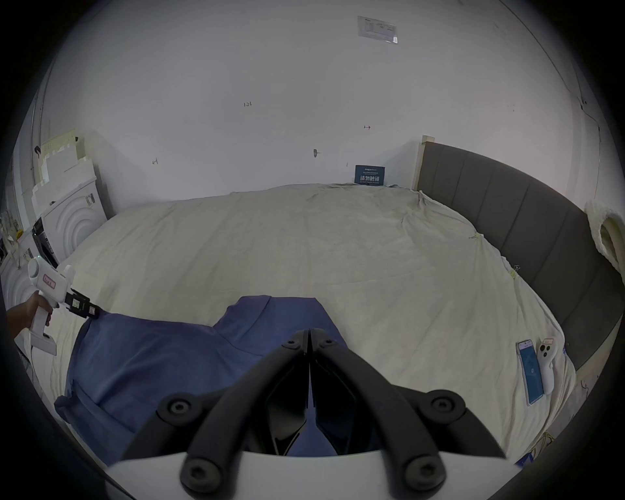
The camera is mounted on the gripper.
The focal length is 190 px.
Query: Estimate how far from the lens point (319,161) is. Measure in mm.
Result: 914 mm
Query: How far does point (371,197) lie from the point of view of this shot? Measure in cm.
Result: 76.4 cm
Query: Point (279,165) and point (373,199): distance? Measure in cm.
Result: 52.2 cm
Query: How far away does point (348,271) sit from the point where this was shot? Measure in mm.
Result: 399 mm
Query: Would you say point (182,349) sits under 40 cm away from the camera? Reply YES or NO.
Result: YES
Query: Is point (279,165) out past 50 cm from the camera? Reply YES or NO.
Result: YES
